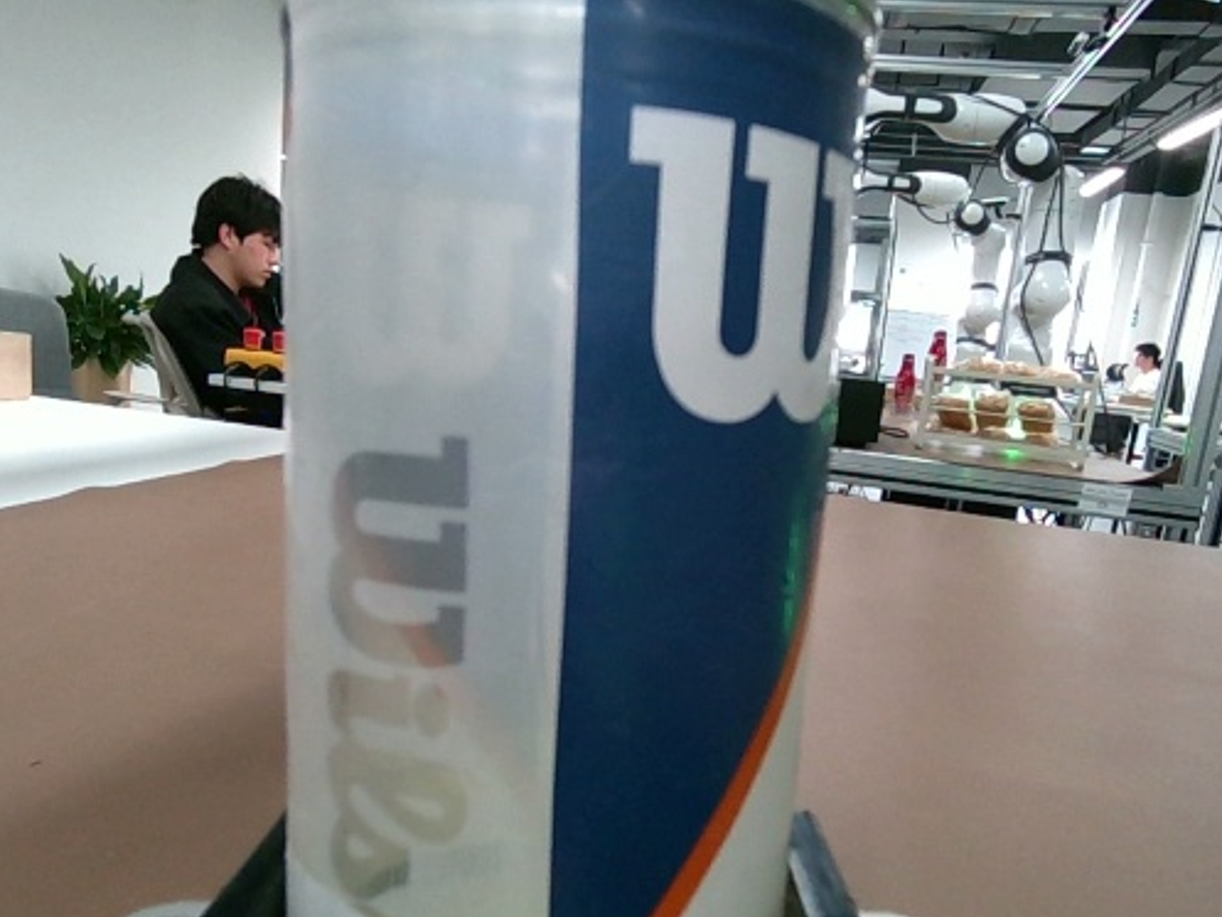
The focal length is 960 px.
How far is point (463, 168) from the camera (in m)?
0.085
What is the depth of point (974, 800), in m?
0.389
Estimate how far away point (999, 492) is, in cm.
167.3
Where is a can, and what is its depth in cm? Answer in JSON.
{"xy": [571, 136], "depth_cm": 8.3}
